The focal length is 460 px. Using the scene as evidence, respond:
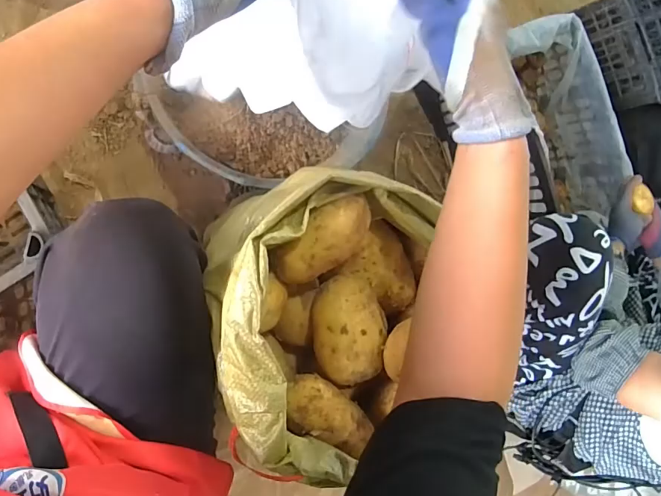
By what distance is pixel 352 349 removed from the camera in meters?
0.413

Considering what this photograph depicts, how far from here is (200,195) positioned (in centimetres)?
77.4

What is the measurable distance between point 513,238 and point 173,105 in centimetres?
51.6

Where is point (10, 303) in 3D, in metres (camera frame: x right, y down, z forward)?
(-0.520, 0.093, 0.621)

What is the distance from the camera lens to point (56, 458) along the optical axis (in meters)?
0.308

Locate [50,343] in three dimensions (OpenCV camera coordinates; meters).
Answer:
(-0.254, 0.090, 0.361)

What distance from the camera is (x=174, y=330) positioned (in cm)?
35.7

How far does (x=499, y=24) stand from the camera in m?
0.280

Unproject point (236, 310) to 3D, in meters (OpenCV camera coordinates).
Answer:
(-0.074, 0.049, 0.357)

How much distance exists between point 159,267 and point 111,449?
0.587ft

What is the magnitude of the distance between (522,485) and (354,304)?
115.7cm

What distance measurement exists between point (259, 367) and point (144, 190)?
1.613 ft

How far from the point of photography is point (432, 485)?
0.249 m

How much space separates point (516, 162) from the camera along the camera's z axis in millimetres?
298

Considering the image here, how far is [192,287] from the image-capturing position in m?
0.379

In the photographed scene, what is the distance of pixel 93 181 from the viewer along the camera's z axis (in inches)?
27.10

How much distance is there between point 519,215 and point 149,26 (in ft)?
0.867

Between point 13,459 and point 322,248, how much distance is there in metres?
0.331
